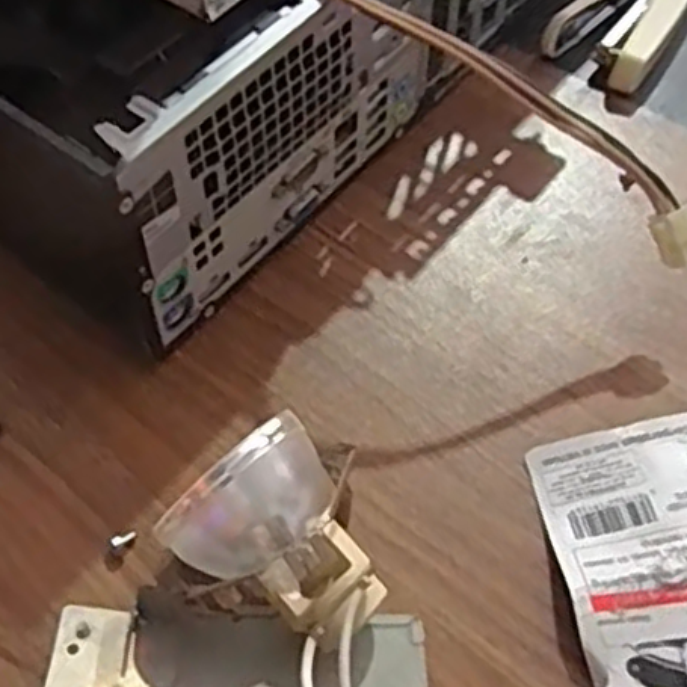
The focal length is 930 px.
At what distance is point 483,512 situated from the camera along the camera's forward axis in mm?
313

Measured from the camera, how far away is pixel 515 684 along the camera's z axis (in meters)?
0.28

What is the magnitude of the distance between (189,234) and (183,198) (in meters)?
0.02

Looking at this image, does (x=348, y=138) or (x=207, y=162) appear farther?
(x=348, y=138)

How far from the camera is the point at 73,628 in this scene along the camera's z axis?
10.91 inches

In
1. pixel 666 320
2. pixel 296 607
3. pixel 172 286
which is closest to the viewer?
pixel 296 607

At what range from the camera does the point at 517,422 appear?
13.06 inches

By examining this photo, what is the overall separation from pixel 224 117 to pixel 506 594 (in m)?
0.17

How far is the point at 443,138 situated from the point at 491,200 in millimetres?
38

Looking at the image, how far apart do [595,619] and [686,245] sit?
0.13 meters

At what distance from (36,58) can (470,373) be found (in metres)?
0.20

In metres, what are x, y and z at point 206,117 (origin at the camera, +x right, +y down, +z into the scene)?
(-0.042, -0.070, 0.280)

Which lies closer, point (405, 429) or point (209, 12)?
point (209, 12)

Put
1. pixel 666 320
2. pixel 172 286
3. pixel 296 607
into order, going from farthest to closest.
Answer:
pixel 666 320, pixel 172 286, pixel 296 607

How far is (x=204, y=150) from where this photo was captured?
0.29m

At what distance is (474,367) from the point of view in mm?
345

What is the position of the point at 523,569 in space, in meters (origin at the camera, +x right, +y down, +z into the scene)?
(0.056, 0.071, 0.302)

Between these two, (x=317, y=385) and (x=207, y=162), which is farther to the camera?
(x=317, y=385)

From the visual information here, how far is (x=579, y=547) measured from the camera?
30.0 cm

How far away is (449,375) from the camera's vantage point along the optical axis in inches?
13.49

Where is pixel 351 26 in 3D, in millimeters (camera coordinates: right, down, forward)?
(2, -112, 323)

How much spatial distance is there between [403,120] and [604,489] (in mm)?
174

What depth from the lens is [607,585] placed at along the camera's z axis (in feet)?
0.95
